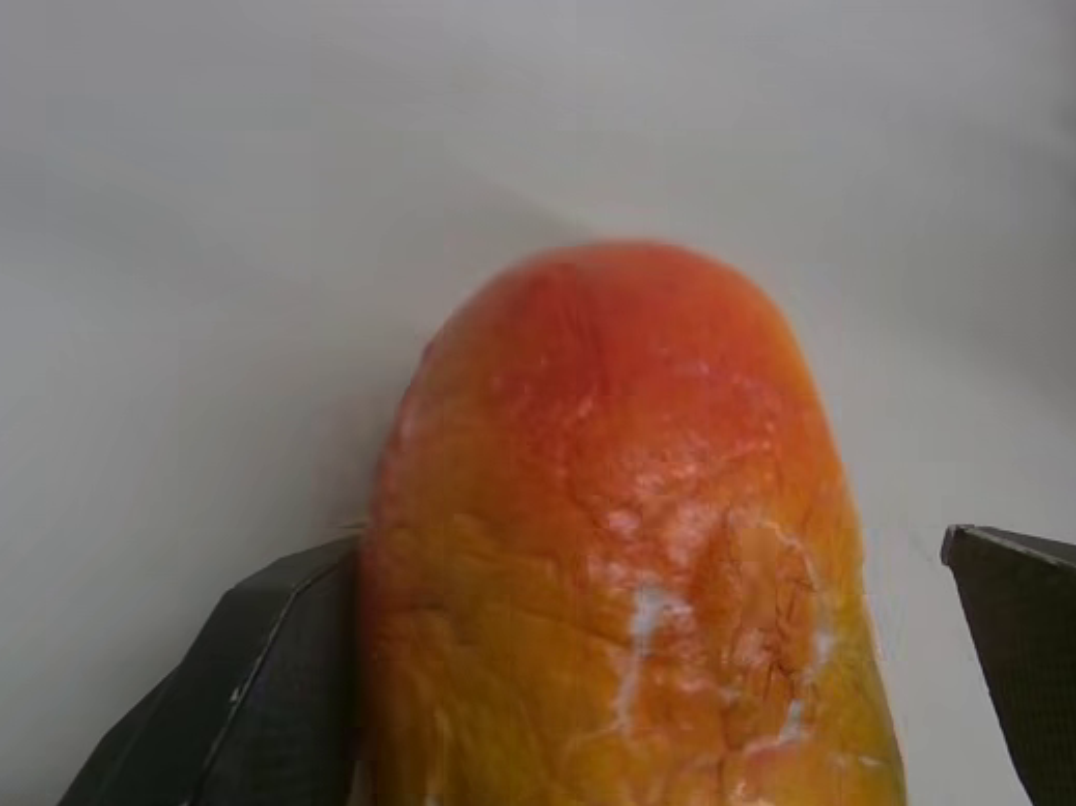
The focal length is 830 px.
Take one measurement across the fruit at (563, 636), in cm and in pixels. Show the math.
True span ≈ 5.0 cm
Endpoints: (363, 657), (864, 607)
Span in the image = √((864 − 363)² + (657 − 607)²) = 503 px
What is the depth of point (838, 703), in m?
0.07
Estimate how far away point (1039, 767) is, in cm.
8.2
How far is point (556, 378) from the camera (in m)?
0.08
